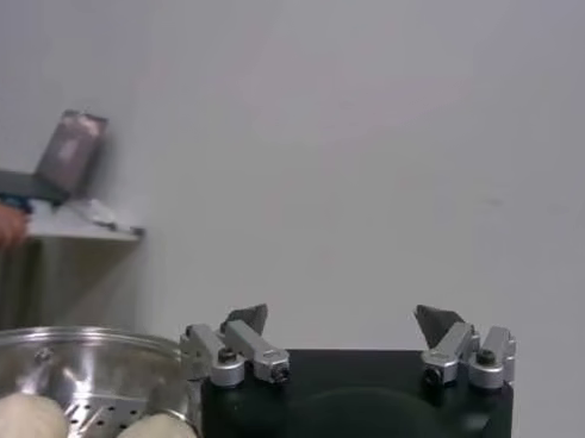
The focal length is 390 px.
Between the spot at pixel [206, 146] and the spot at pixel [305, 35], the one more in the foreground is the spot at pixel [305, 35].
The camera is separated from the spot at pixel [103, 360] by 42 cm.
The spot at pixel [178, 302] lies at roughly 84 cm from the camera.
